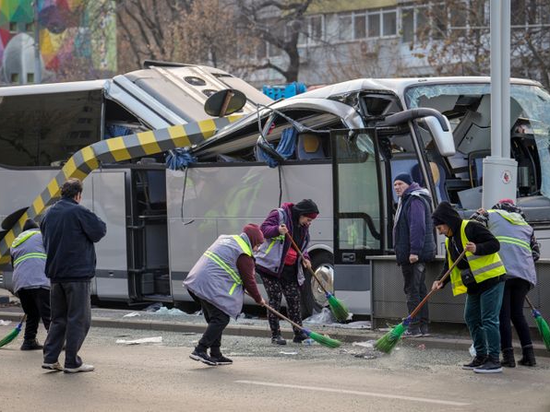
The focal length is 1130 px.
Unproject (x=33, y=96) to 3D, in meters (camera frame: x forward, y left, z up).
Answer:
(19.40, 4.13, 1.88)

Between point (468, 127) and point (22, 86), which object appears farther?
point (22, 86)

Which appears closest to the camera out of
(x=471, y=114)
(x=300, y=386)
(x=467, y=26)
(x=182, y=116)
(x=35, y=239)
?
(x=300, y=386)

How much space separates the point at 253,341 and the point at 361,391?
3871 millimetres

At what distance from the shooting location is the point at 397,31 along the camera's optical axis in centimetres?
4543

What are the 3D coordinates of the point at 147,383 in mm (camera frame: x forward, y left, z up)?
(9799, 1104, -1539)

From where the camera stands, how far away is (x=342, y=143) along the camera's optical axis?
1429 centimetres

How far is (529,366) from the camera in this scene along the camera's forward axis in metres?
10.6

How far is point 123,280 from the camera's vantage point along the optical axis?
688 inches

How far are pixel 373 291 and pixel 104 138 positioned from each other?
703 centimetres

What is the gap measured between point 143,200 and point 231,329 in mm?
4296

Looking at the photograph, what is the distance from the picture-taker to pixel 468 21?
30.6 meters

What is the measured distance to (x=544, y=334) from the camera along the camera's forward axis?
11.0 meters

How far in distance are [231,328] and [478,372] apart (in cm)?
424

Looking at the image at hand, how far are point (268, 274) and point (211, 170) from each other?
3973 millimetres

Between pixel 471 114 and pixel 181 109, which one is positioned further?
pixel 181 109

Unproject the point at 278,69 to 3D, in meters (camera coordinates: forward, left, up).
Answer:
(40.34, -0.11, 4.86)

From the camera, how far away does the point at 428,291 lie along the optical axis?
41.1ft

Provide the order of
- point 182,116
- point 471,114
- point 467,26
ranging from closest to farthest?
point 471,114 → point 182,116 → point 467,26

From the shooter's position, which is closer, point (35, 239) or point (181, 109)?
point (35, 239)

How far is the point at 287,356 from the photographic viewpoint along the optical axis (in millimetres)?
11625

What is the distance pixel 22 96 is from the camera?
64.1ft

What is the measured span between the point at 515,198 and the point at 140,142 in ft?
19.4
